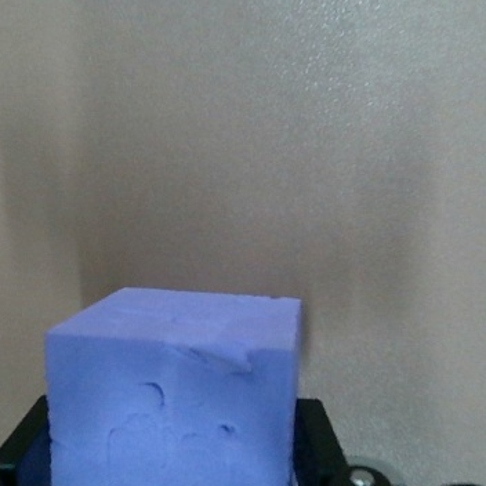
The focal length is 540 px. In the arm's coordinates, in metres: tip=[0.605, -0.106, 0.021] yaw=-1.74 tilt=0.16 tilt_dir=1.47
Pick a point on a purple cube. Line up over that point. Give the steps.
Purple cube: at (173, 430)
Where the gripper would land: (180, 437)
Error right in the image ≈ 0.006 m
Error up in the image ≈ 0.018 m
Image right, in the arm's axes = (cos(yaw), sin(yaw)) = (cos(-1.74), sin(-1.74)) = (-0.168, -0.986)
Image up, in the arm's axes = (-sin(yaw), cos(yaw)) = (0.986, -0.168)
Move = error right × image right + error up × image up = 0.006 × (-0.168, -0.986) + 0.018 × (0.986, -0.168) = (0.017, -0.009) m
New position = tip + move = (0.605, -0.106) + (0.017, -0.009) = (0.622, -0.115) m
Distance to move = √(0.017² + (-0.009)²) = 0.019 m
Already lined up (within 0.02 m)? 0.019 < 0.02, so yes
